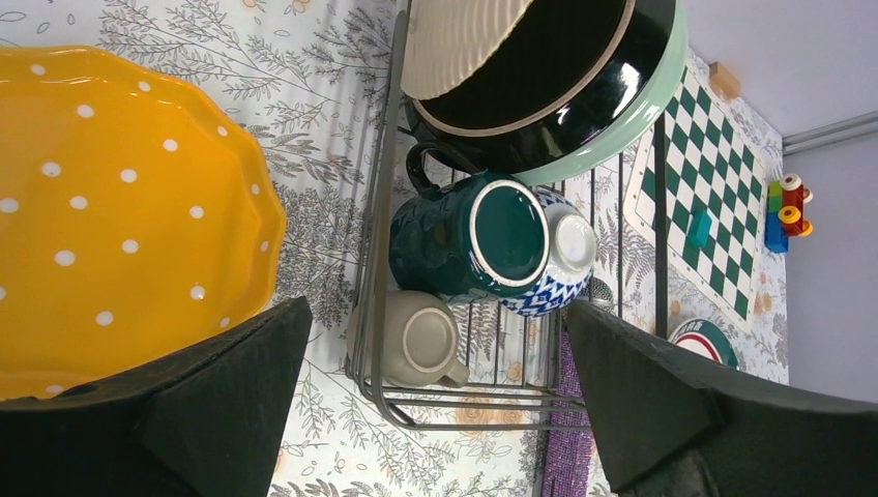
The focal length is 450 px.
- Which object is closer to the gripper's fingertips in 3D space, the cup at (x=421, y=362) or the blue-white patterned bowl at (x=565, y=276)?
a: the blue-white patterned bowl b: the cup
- b: the cup
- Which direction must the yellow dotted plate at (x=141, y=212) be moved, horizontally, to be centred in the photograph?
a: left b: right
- b: right
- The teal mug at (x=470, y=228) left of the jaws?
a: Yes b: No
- b: No
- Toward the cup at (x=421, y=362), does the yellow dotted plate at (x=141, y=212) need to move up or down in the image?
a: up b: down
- b: down
